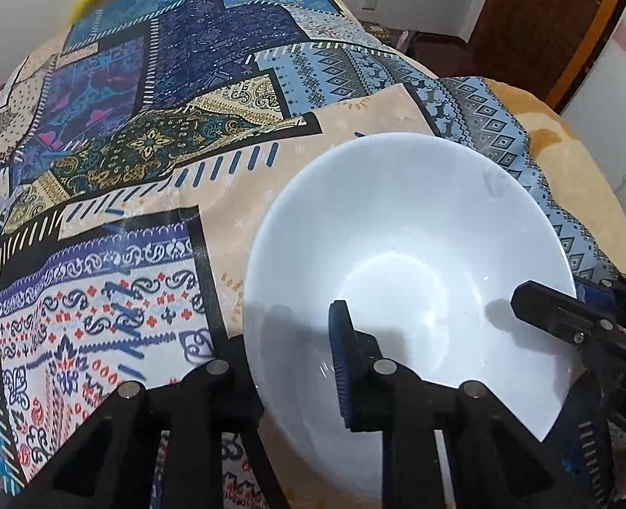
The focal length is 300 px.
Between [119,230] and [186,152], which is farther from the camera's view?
[186,152]

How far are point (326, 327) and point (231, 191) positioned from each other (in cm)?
8.0

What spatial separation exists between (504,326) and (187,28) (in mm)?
480

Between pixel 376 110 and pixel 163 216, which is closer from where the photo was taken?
pixel 163 216

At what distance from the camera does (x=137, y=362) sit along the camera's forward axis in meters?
0.109

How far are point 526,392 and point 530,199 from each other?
96 mm

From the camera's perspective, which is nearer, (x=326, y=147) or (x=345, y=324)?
(x=345, y=324)

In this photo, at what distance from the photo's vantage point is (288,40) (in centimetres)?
27.3

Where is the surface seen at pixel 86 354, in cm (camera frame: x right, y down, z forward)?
(-10.5, 4.9, 10.3)

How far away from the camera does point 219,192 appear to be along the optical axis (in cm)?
14.2

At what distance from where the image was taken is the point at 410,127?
18.3 centimetres

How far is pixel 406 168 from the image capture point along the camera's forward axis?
0.126 meters

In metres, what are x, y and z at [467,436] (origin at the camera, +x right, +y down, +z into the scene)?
(0.038, 0.045, 0.055)

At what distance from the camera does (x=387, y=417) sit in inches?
2.61

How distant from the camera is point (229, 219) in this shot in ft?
0.461

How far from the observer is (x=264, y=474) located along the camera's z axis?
9.3 cm

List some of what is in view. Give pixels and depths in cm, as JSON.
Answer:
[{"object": "patterned bedspread", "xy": [119, 195], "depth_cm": 13.4}, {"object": "white bowl", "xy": [404, 253], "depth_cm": 14.4}]

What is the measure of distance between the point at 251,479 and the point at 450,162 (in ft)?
0.531
